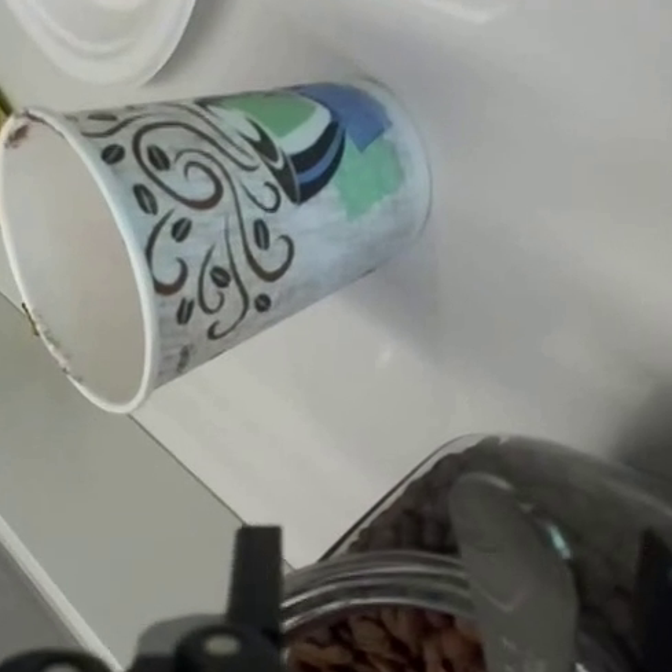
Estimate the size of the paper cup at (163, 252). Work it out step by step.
Actual span ≈ 13.0 cm
Edge pixels: (11, 266), (419, 230)
Span in pixels = sqrt((419 - 11)^2 + (266 - 230)^2) = 410 px
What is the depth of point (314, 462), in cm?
44.2
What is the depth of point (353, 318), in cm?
37.9
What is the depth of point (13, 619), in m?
0.486
